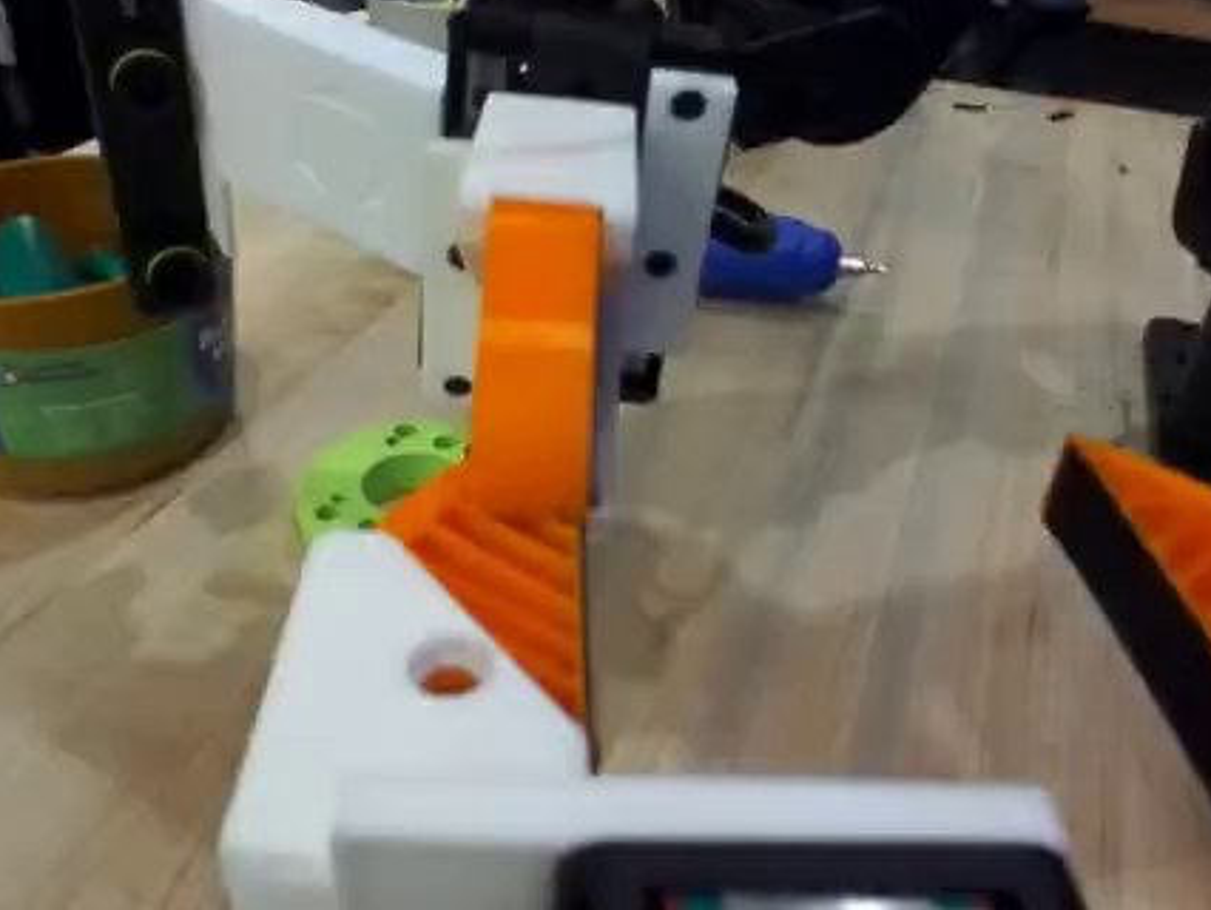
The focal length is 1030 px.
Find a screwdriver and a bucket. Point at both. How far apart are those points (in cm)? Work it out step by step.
Screwdriver: pixel (797, 257), depth ≈ 54.9 cm
Bucket: pixel (69, 388), depth ≈ 39.0 cm
Difference in the image plane ≈ 31.6 cm
Depth difference = 54.9 - 39.0 = 15.9 cm
Distance = √(difference in the image plane² + depth difference²) = √(31.6² + 15.9²) = 35.4 cm
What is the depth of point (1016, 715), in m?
0.353
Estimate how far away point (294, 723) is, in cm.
12.4
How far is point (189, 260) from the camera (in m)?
0.325
